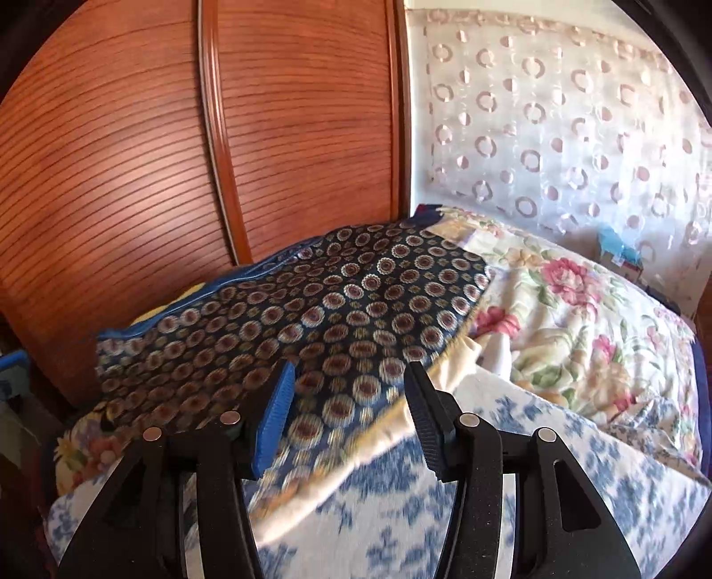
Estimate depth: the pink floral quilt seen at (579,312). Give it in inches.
About 23.0 in.

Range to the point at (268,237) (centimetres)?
About 75.0 cm.

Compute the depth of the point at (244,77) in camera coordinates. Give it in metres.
About 0.483 m.

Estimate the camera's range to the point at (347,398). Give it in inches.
About 5.6 in.

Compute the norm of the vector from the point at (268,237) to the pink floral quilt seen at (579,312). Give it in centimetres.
About 93.8 cm.

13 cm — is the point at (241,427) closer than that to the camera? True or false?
True.

